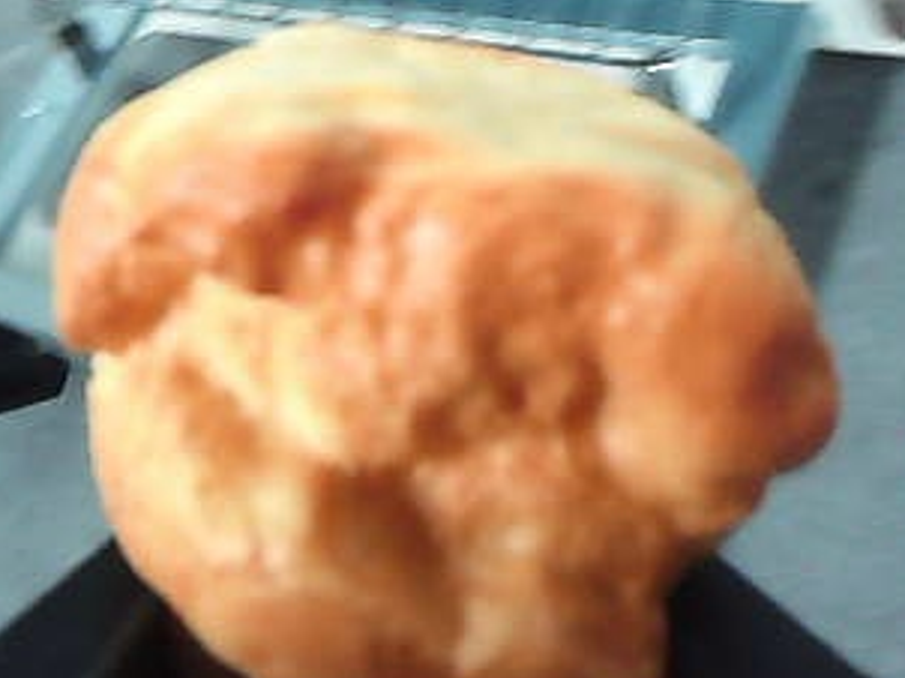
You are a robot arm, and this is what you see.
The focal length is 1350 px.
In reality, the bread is 0.05m wide.
